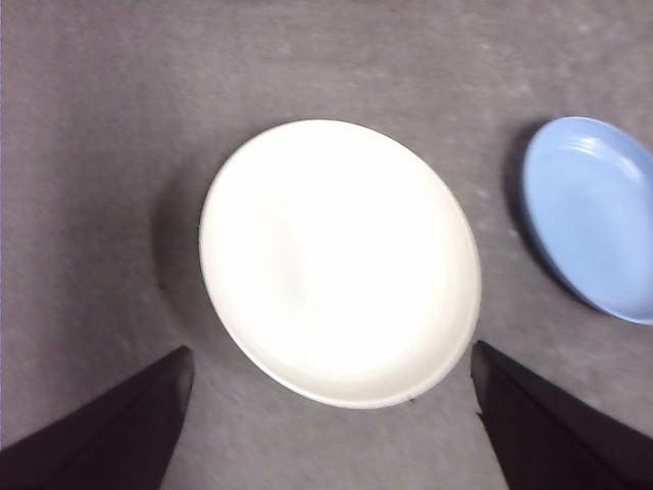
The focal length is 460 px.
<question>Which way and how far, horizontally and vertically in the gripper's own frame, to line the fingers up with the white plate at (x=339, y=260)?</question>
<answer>right: 0.3 cm, down: 6.1 cm</answer>
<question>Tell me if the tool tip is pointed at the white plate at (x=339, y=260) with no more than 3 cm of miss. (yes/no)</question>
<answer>no</answer>
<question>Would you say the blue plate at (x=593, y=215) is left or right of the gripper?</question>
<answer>right</answer>
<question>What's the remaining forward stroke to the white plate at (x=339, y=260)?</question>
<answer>21.5 cm</answer>
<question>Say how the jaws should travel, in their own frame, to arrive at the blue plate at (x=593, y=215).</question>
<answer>right: 24.9 cm, down: 5.9 cm, forward: 32.6 cm</answer>
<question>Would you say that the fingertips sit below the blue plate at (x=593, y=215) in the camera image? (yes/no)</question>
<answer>yes</answer>
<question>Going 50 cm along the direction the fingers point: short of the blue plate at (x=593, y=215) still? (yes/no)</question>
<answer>no</answer>
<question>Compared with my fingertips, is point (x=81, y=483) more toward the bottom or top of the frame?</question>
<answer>bottom</answer>
